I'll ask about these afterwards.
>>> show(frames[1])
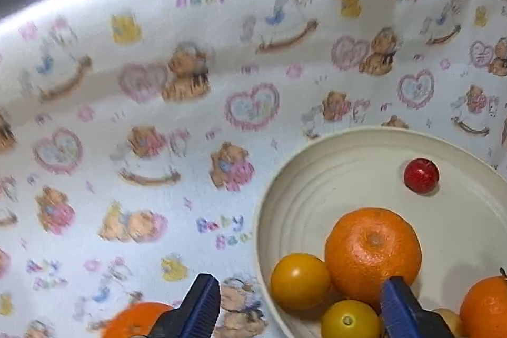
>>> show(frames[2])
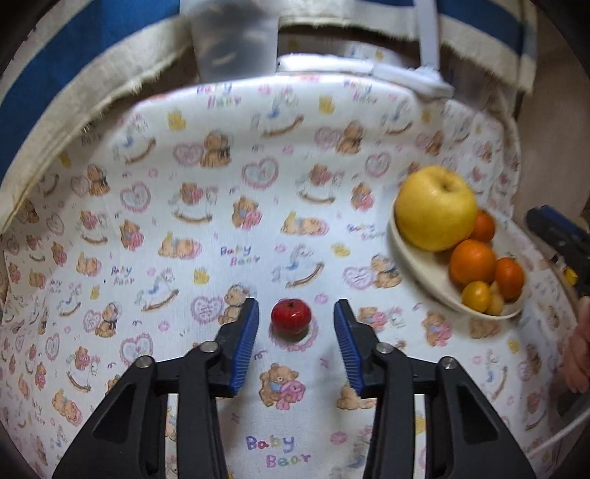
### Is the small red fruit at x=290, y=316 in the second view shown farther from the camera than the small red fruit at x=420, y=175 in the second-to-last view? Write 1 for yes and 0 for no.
0

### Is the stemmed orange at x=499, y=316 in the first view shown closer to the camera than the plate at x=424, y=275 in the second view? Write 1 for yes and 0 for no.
1

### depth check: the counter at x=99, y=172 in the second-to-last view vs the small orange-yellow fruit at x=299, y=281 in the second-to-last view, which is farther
counter

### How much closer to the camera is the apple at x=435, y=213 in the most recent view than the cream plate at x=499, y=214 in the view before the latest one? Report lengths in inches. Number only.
1.6

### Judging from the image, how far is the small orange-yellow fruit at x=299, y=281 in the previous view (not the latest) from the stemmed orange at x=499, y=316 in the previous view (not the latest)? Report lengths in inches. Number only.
4.0

